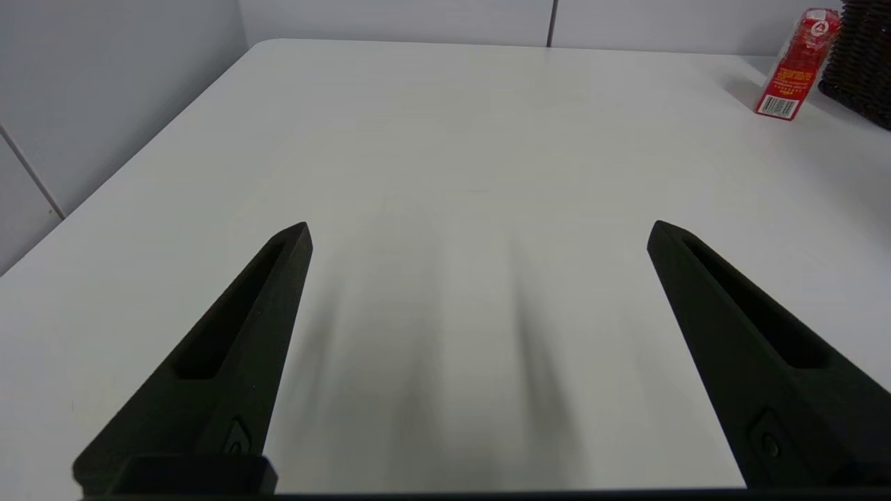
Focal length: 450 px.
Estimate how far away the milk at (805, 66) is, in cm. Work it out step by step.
Physical size ≈ 3.4 cm
Opposite edges: (783, 55), (818, 73)
Size in pixels = √((818 − 783)² + (73 − 55)²) = 39 px
Distance from the camera = focal length × physical size ÷ size in pixels = 450 × 3.4 ÷ 39 = 39.2 cm
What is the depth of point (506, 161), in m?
0.362
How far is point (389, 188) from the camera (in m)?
0.328
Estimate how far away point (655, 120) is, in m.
0.431
